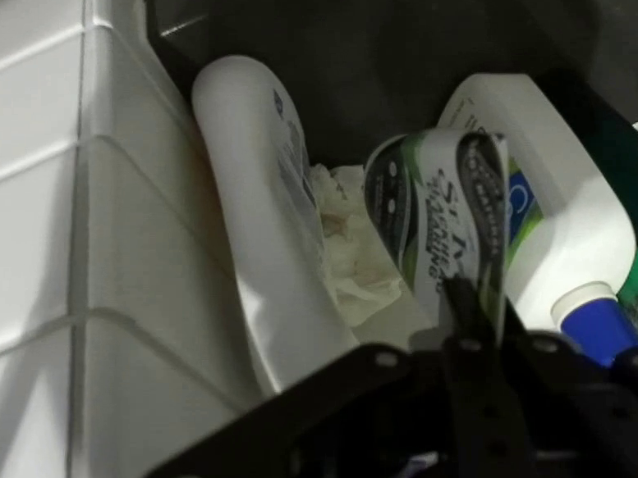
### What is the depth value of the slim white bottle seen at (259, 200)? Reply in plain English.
The camera sees the slim white bottle seen at (259, 200) at a depth of 0.234 meters.

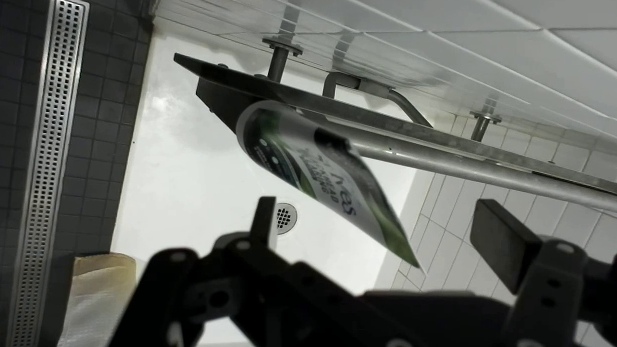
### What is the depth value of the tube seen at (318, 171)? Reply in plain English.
The camera sees the tube seen at (318, 171) at a depth of 0.199 meters.

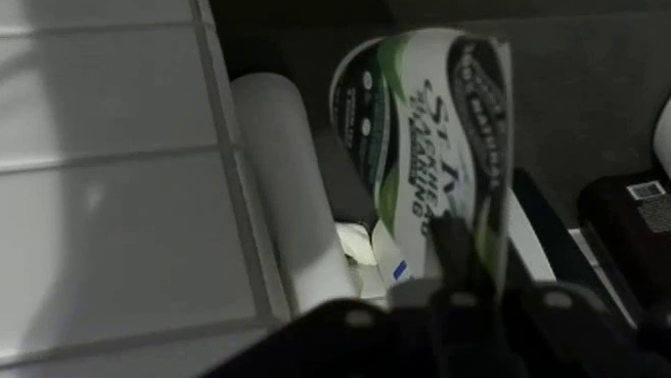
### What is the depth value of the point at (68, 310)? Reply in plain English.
The camera sees the point at (68, 310) at a depth of 0.217 meters.

